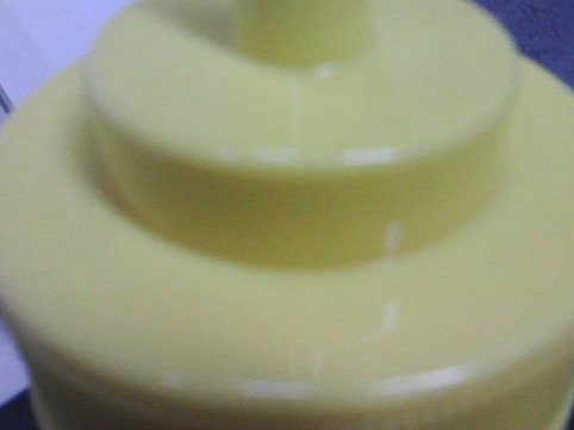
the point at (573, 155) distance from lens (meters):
0.077
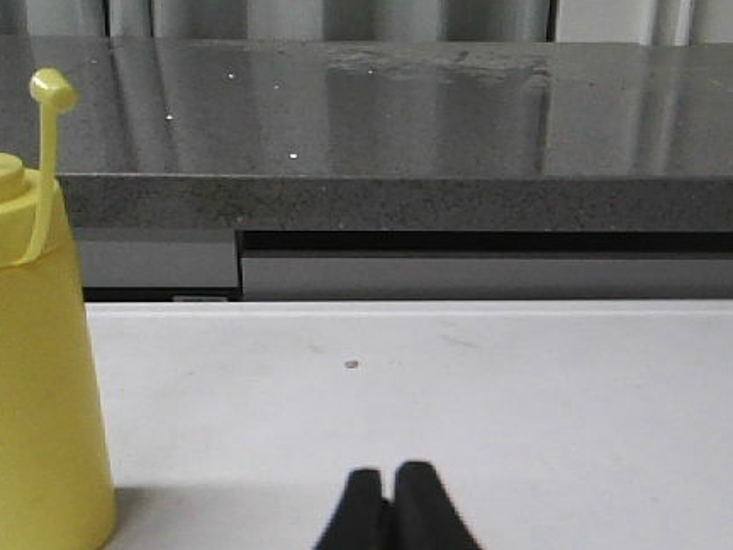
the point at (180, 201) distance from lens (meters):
0.572
